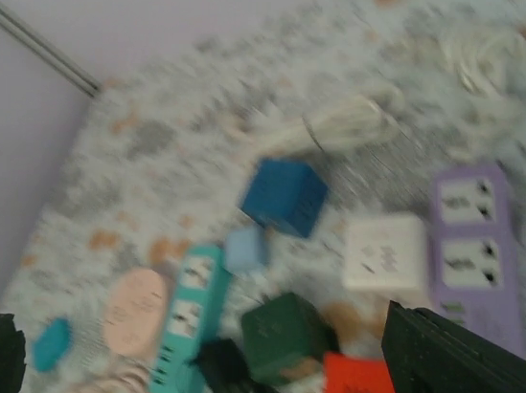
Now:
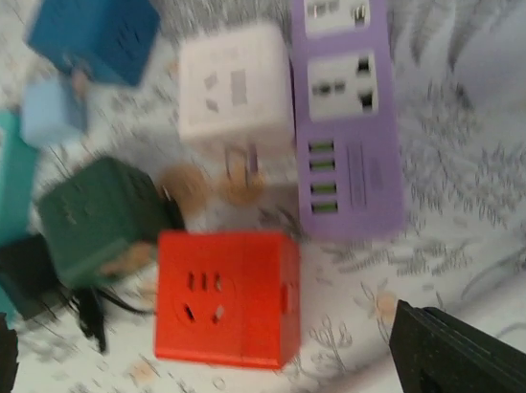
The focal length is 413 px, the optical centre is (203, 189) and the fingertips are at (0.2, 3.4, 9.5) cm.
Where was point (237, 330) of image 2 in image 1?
out of view
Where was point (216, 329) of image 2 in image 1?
out of view
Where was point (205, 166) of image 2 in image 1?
[359, 307]
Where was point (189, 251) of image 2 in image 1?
[346, 369]
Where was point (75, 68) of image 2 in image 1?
[267, 224]
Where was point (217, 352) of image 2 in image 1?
out of view
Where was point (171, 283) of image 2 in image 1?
[333, 392]
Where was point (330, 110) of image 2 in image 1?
[460, 280]
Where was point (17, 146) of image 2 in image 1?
[220, 272]
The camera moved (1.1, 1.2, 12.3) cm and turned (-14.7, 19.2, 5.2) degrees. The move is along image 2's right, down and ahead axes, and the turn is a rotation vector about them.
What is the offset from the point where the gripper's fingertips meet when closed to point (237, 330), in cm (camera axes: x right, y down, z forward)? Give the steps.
Match in image 1: out of view, so can't triangulate
Depth ≈ 17.4 cm
Right of the camera = (x - centre x) · depth / focal length = (237 - 203) · 17.4 / 413 = 1.4 cm
Down from the camera = (y - centre y) · depth / focal length = (330 - 189) · 17.4 / 413 = 5.9 cm
From the fingertips = (right, down, depth) - fingertips = (1.4, 5.9, 17.4) - (0.2, 3.4, 9.5) = (1.2, 2.5, 7.9) cm
Between the fingers? no
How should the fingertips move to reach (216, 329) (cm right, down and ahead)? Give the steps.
Match in image 1: out of view, so can't triangulate
Depth ≈ 17.7 cm
Right of the camera = (x - centre x) · depth / focal length = (216 - 203) · 17.7 / 413 = 0.6 cm
Down from the camera = (y - centre y) · depth / focal length = (329 - 189) · 17.7 / 413 = 6.0 cm
From the fingertips = (right, down, depth) - fingertips = (0.6, 6.0, 17.7) - (0.2, 3.4, 9.5) = (0.4, 2.6, 8.2) cm
Between the fingers? no
